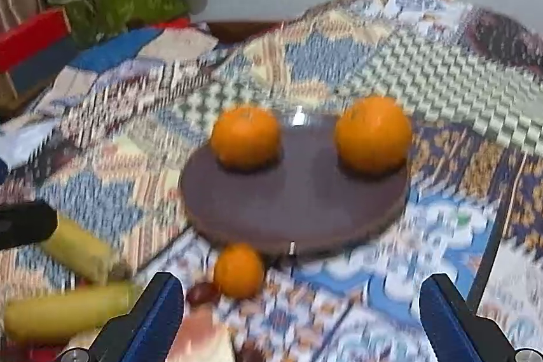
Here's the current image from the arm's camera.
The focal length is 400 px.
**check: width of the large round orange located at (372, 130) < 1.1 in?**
no

